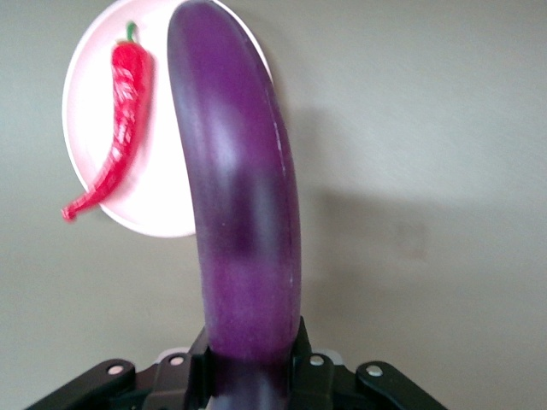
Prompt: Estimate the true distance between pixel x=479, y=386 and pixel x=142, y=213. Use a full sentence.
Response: distance from pixel x=479, y=386 to pixel x=142, y=213 is roughly 306 millimeters

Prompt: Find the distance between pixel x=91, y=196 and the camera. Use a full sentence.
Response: Pixel x=91, y=196 sits 283 millimeters from the camera.

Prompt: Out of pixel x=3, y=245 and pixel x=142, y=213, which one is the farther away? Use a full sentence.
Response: Between pixel x=3, y=245 and pixel x=142, y=213, the object deeper in the scene is pixel x=3, y=245.

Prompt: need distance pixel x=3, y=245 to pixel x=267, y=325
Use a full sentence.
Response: Pixel x=267, y=325 lies at a distance from pixel x=3, y=245 of about 405 millimeters.

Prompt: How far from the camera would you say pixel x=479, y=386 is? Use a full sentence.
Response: Seen from the camera, pixel x=479, y=386 lies at a depth of 247 millimeters.

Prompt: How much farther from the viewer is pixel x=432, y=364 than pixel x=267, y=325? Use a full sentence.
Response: The camera's distance to pixel x=432, y=364 is greater than its distance to pixel x=267, y=325 by 155 millimeters.

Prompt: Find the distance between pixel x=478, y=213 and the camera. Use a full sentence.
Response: From the viewpoint of this photo, pixel x=478, y=213 is 236 millimeters away.

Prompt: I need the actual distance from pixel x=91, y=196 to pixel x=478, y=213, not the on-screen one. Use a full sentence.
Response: The distance of pixel x=91, y=196 from pixel x=478, y=213 is about 307 millimeters.

